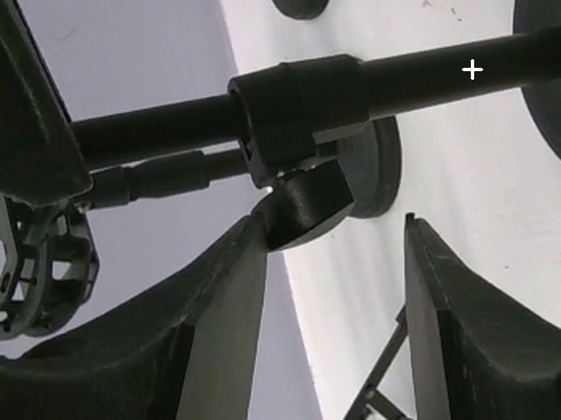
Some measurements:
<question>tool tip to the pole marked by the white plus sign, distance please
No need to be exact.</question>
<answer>6cm</answer>
